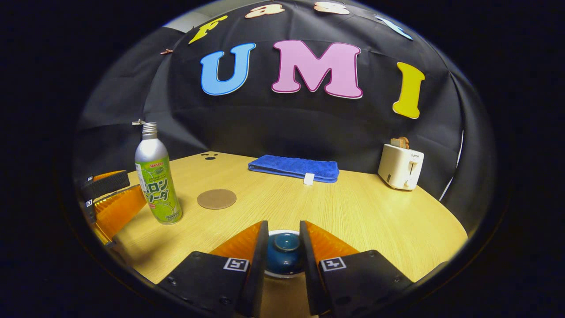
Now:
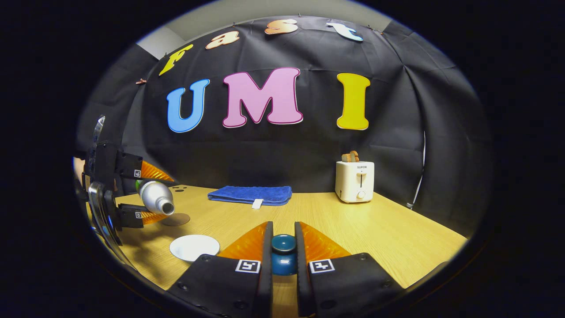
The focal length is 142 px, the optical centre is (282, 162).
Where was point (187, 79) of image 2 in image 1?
[227, 43]
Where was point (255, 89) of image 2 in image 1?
[312, 58]
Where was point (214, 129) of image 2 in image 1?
[260, 93]
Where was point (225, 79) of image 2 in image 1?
[275, 44]
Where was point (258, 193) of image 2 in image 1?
[306, 166]
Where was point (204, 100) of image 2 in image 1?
[249, 63]
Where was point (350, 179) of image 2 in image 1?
[402, 165]
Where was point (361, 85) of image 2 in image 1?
[417, 78]
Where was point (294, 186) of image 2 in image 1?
[340, 162]
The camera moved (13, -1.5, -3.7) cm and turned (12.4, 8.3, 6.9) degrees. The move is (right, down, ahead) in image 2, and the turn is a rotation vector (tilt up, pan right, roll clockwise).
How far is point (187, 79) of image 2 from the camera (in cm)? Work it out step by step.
Same point in image 1: (227, 43)
Lens distortion: too large to triangulate
Depth ≈ 58.7 cm
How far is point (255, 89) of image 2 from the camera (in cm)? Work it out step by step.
Same point in image 1: (312, 58)
Lens distortion: too large to triangulate
Depth ≈ 58.7 cm
